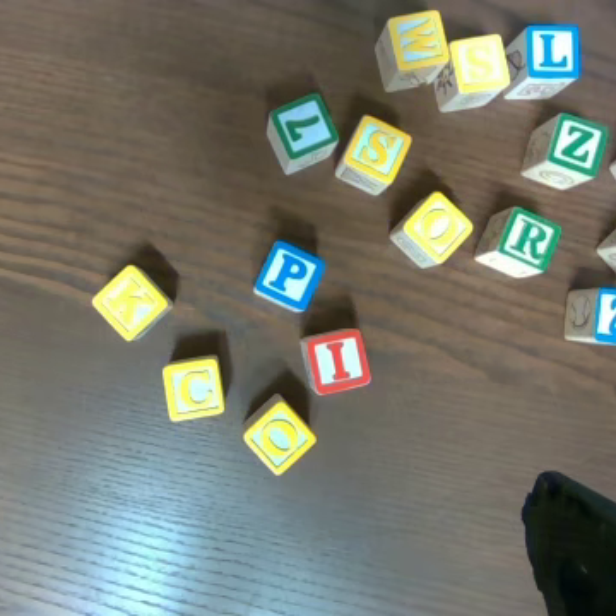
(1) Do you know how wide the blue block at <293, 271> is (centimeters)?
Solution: About 3.0 cm, judging by the image.
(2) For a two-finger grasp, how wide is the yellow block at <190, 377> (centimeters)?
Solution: It's about 2.9 cm across.
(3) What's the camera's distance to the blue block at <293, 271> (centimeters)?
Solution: 29.9 cm.
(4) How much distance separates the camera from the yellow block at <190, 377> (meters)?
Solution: Roughly 0.296 m.
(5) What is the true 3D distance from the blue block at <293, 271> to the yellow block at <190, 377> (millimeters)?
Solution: They're about 79 mm apart.
